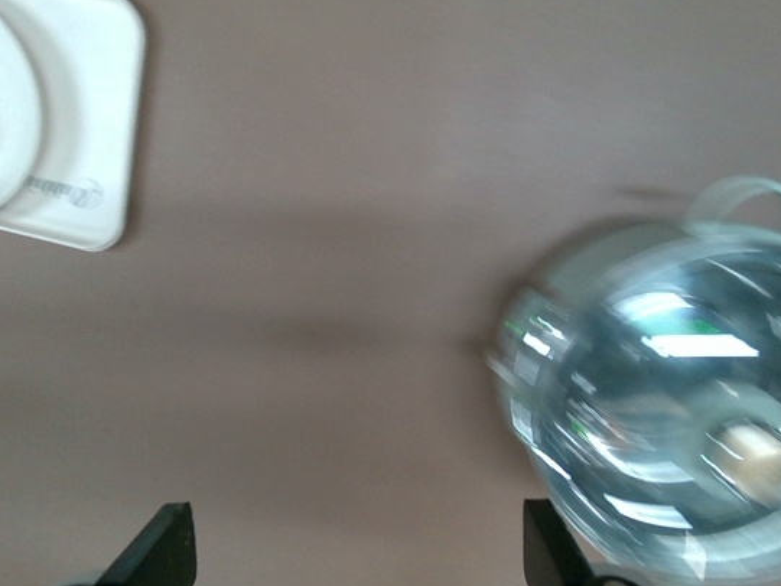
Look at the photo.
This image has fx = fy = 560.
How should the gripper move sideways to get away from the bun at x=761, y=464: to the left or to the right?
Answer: Left.
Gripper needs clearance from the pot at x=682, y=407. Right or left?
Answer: Left.
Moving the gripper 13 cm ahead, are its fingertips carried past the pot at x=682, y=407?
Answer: No.
